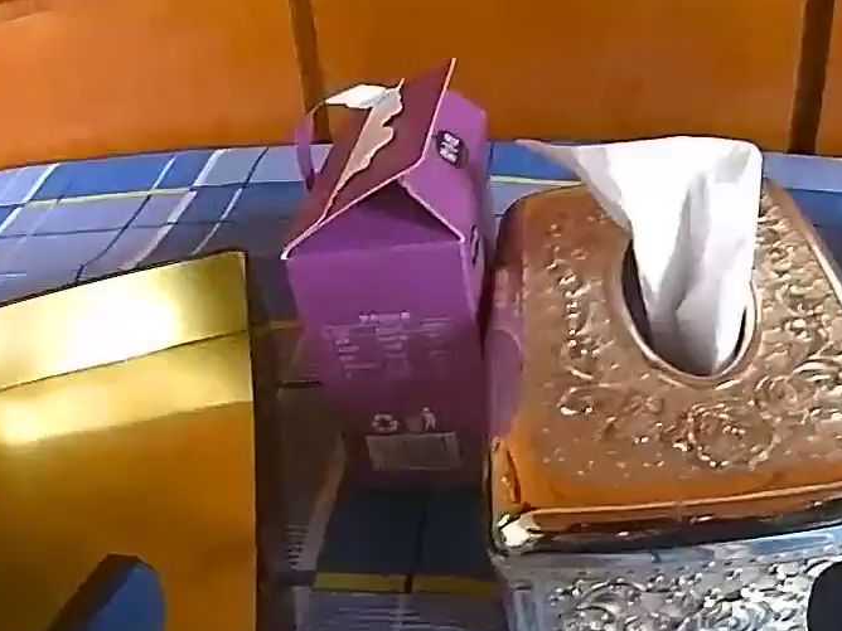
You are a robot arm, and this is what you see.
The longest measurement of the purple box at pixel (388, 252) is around 149 mm.
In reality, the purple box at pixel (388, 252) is 64 mm wide.
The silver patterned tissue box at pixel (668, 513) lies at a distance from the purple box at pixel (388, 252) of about 117 mm.
